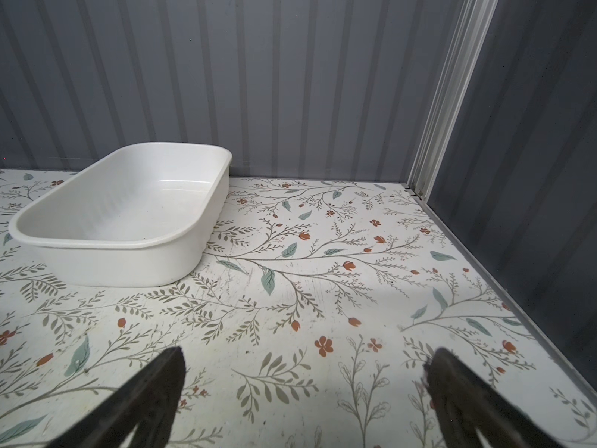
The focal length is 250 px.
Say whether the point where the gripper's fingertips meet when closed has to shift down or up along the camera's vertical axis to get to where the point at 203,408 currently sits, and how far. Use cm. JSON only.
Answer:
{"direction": "down", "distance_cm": 7.4}

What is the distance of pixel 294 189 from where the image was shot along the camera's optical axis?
45.5 centimetres

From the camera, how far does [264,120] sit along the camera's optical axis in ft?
1.542

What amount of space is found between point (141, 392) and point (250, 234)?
0.885 feet

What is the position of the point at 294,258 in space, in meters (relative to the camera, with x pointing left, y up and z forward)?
(0.004, -0.040, 0.310)

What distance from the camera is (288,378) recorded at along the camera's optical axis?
0.201m

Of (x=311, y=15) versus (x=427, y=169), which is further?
(x=427, y=169)

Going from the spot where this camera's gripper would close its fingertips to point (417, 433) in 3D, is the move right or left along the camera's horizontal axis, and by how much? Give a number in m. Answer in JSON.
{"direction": "right", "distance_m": 0.082}

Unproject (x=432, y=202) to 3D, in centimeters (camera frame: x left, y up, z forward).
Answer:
(-28.2, 4.3, 51.7)

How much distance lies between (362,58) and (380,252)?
0.316 metres

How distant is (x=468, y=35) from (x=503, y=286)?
37.5cm

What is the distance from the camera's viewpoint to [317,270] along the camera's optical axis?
296mm

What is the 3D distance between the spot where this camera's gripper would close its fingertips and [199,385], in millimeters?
141

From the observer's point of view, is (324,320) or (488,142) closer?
(324,320)

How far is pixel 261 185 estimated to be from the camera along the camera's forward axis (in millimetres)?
457

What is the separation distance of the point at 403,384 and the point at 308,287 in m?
0.119

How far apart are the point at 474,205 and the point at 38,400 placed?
538mm

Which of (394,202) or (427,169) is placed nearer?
(394,202)

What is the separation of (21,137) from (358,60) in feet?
2.017

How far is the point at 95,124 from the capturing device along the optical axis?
46.0 cm

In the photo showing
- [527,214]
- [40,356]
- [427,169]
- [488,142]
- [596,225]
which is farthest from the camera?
[427,169]

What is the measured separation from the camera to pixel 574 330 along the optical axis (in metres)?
0.262

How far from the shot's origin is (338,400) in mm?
190

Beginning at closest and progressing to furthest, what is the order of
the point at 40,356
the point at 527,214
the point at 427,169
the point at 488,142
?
the point at 40,356, the point at 527,214, the point at 488,142, the point at 427,169

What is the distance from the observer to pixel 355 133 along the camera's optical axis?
1.610 ft

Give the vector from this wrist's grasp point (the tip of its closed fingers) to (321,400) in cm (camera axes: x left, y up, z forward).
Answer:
(-1.5, -7.5, 9.4)

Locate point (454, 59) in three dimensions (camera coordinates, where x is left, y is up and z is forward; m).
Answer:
(-0.270, 0.265, 0.417)
